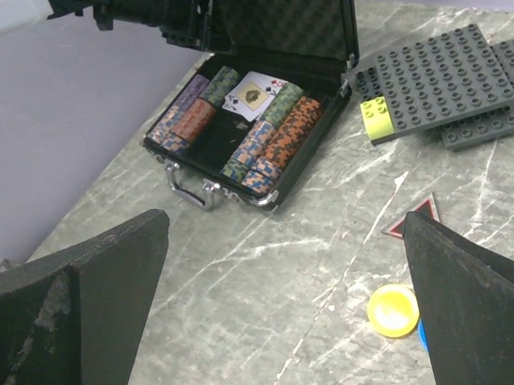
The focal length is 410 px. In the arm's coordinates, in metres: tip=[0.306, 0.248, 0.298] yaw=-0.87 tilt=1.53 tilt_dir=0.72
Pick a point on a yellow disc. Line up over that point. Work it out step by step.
Yellow disc: at (393, 311)
Going straight down, the gripper lands at: (427, 371)
Error right in the image ~ -0.022 m
Error up in the image ~ 0.054 m
Image right, in the arm's axes = (cos(yaw), sin(yaw)) = (cos(-0.87), sin(-0.87)) = (0.645, -0.764)
Image up, in the arm's axes = (-sin(yaw), cos(yaw)) = (0.764, 0.645)
Move = error right * image right + error up * image up = -0.022 * (0.645, -0.764) + 0.054 * (0.764, 0.645) = (0.027, 0.052) m
Target = tip + move = (0.306, 0.248) + (0.027, 0.052) = (0.333, 0.300) m
Length of the move = sqrt(0.027**2 + 0.052**2) = 0.059 m
Lined up before moving (within 0.02 m)? 0.059 >= 0.02, so no
